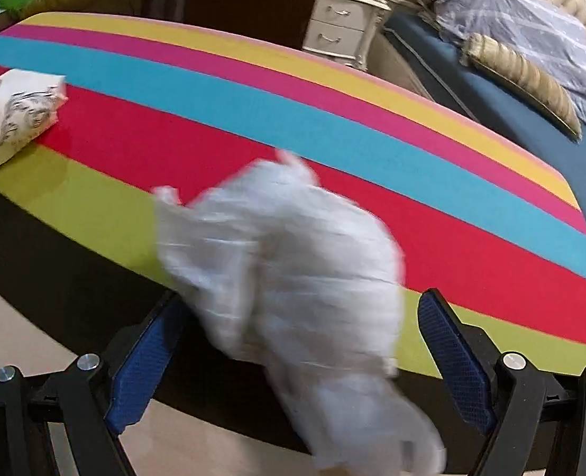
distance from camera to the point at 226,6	51.9 cm
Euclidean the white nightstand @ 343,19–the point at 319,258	154.1 cm
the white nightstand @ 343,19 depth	123.3 cm
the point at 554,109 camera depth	81.9 cm
